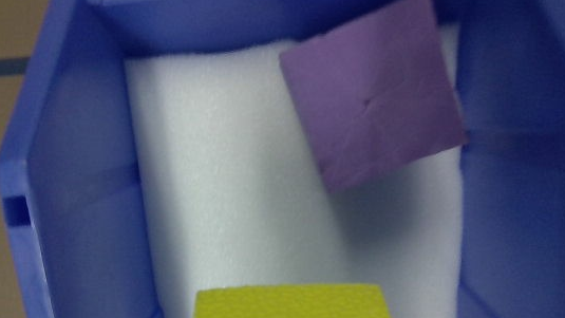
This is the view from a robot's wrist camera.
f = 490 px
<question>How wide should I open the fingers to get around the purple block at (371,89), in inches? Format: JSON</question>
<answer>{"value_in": 2.3}</answer>
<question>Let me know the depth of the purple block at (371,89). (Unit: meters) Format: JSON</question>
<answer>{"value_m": 0.191}</answer>
